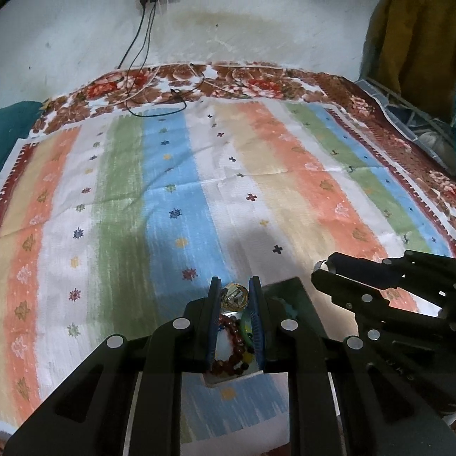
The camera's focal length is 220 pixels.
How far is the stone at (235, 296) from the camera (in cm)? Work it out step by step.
Physical size: about 1.7 cm
Opposite edges: (235, 283), (235, 311)
Size in pixels = 311 - 283 = 28 px
Depth = focal length * physical size / size in pixels = 220 * 1.7 / 28 = 13.4 cm
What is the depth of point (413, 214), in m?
0.456
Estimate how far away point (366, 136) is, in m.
0.712
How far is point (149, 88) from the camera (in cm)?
66.0
